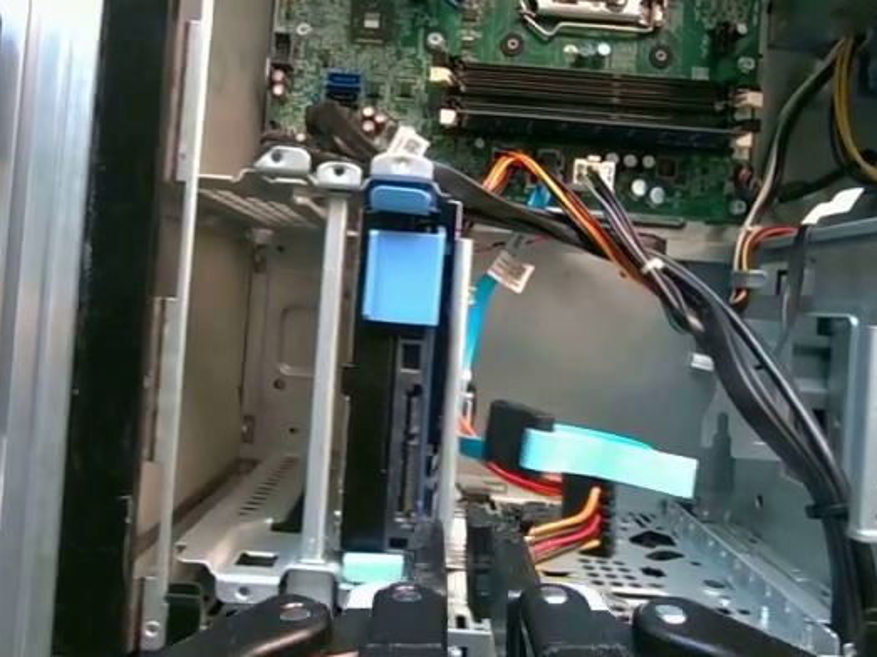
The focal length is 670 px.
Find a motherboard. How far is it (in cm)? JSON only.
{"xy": [570, 22], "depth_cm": 33.1}
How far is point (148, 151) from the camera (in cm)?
17.1
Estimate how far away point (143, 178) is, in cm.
17.1
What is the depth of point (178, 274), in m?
0.18
